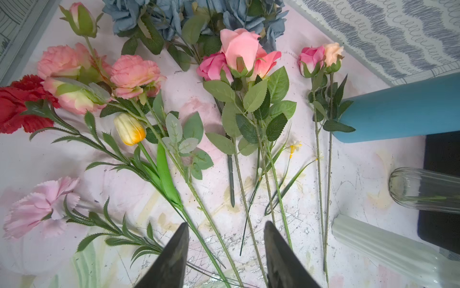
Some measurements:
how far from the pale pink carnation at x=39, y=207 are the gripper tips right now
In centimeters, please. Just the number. 22.2
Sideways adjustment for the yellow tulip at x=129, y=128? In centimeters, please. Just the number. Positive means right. -13.2
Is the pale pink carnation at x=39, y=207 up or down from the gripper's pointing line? down
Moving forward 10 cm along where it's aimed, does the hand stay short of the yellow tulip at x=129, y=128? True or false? true
